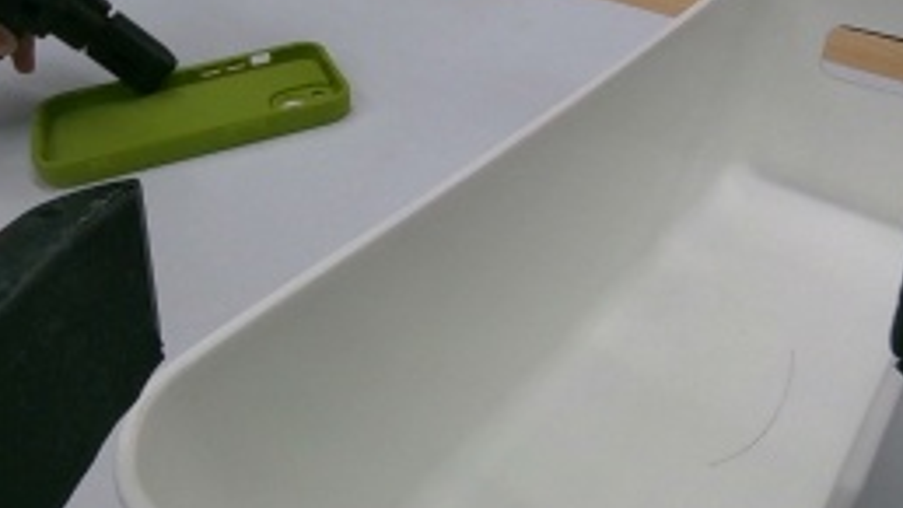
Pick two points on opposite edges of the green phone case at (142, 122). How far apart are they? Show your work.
Physical size ≈ 15.2 cm
Edges: (34, 146), (342, 80)
Size in the image = sqrt((342 - 34)^2 + (146 - 80)^2) = 315 px
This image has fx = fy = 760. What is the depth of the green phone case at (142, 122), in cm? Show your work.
Distance = focal length * physical size / size in the image = 760 * 15.2 / 315 = 36.7 cm
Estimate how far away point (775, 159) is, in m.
0.312
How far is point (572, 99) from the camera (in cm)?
20.1
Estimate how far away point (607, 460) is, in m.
0.215
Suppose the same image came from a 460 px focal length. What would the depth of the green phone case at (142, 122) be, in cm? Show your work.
Distance = focal length * physical size / size in the image = 460 * 15.2 / 315 = 22.2 cm
